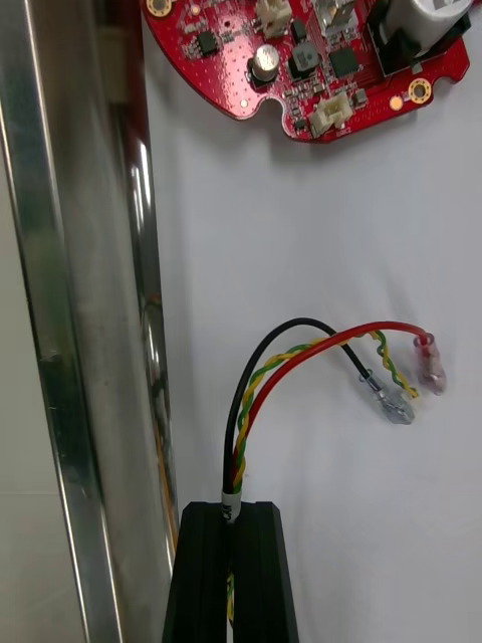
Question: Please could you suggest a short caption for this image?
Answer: Gripper holding wires near a circuit board

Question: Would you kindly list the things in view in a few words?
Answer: Red circuit board, coloured wires, black gripper, shiny metal strip

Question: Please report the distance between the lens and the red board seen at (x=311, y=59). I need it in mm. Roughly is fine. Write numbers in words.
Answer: Ninety-four millimetres

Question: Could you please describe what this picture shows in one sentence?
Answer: A black gripper holds a bundle of black, red, yellow and green wires over a pale surface, with part of a red circuit board at the top and a shiny metal strip on the left.

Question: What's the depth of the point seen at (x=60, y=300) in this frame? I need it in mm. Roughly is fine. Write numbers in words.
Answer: Ninety-five millimetres

